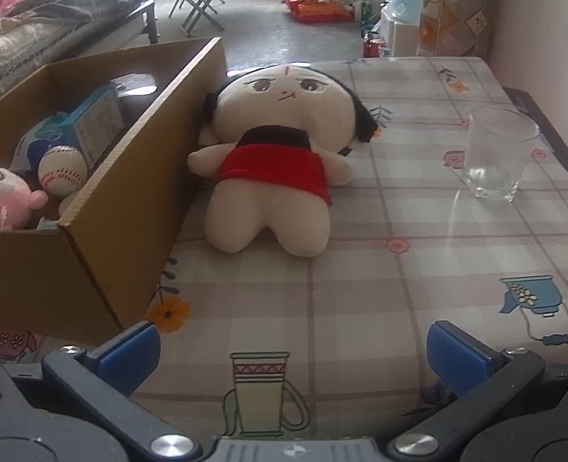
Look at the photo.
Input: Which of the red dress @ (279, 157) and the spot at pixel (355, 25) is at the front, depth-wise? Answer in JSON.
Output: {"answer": "red dress @ (279, 157)"}
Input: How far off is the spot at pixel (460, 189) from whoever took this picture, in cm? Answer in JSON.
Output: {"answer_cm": 39.9}
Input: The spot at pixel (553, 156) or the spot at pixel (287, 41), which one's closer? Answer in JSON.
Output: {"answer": "spot at pixel (553, 156)"}
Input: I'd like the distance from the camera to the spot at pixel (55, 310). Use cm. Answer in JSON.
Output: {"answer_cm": 25.7}
